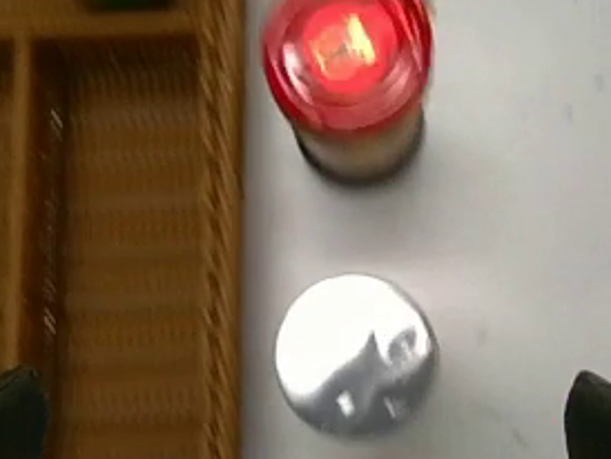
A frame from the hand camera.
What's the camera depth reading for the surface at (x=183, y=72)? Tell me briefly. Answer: 18.7 inches or so.
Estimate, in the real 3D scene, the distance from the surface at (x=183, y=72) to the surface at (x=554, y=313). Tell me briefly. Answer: Around 9.1 inches.
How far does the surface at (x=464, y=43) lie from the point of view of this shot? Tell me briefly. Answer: It's roughly 18.4 inches from the lens.
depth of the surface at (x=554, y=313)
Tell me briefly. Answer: I'd say 17.5 inches.
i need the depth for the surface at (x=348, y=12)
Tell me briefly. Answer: I'd say 13.2 inches.
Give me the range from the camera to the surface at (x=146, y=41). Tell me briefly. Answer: Approximately 17.1 inches.
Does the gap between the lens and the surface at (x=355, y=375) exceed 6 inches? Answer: Yes
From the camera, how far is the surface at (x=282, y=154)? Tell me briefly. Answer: I'd say 18.5 inches.
